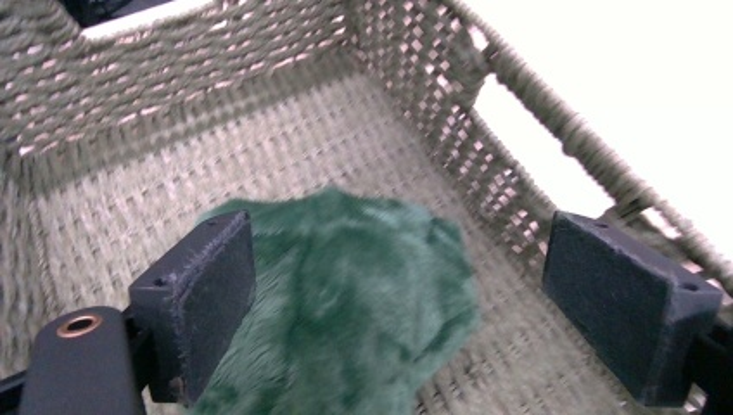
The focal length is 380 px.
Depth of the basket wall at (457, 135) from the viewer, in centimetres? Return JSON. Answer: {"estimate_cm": 23}
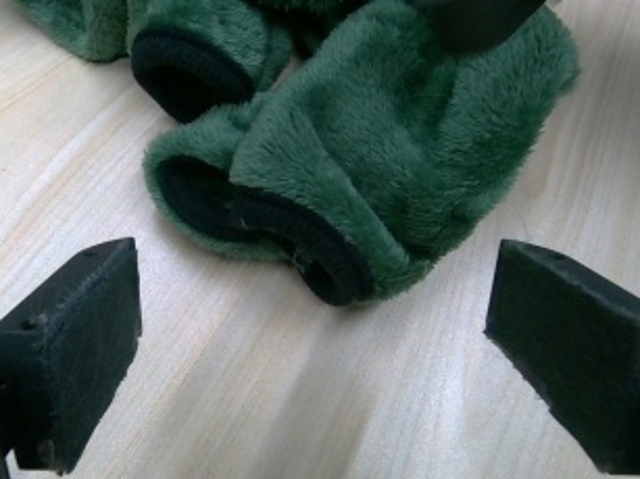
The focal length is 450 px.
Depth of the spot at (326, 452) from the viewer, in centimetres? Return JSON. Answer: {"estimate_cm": 13}
